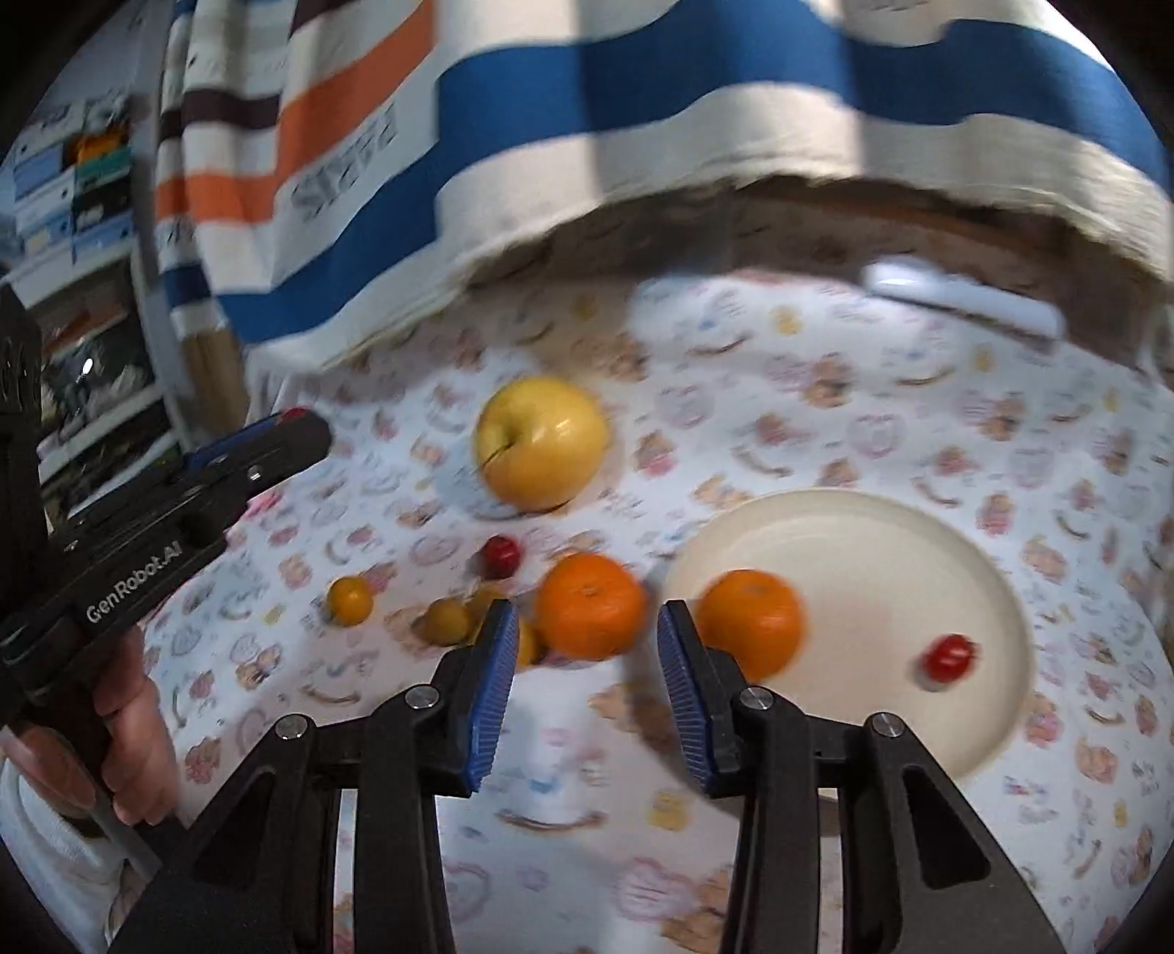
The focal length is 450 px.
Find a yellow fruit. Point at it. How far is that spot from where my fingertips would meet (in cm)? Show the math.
Where the fingertips would meet: at (591, 619), depth ≈ 12.9 cm
Yellow fruit: at (544, 435), depth ≈ 27.5 cm
Forward = object depth - fingertip depth = 27.5 - 12.9 = 14.6 cm
Right of the fingertips ≈ -2.8 cm
Down from the fingertips ≈ -7.3 cm
Distance = √(forward² + right² + down²) = √(14.6² + (-2.8)² + (-7.3)²) = 16.6 cm
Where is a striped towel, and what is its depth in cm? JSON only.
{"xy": [352, 153], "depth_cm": 24.4}
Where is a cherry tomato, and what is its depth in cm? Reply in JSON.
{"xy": [947, 660], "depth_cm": 14.4}
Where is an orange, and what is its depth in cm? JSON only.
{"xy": [748, 614], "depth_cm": 16.4}
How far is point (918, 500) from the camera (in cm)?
24.9
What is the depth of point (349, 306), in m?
0.298
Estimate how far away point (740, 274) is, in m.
0.258
